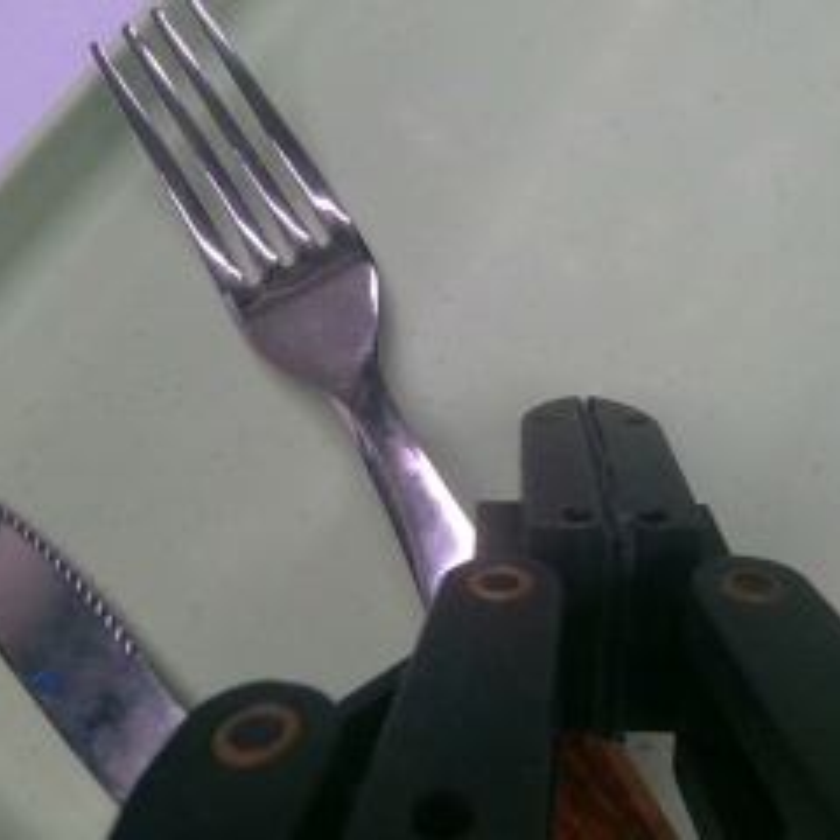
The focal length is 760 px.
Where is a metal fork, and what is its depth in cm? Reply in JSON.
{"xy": [306, 295], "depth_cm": 12.4}
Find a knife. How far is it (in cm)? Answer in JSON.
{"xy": [54, 628], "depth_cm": 11.3}
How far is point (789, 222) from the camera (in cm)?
12.3
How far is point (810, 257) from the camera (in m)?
0.122
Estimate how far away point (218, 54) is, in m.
0.133
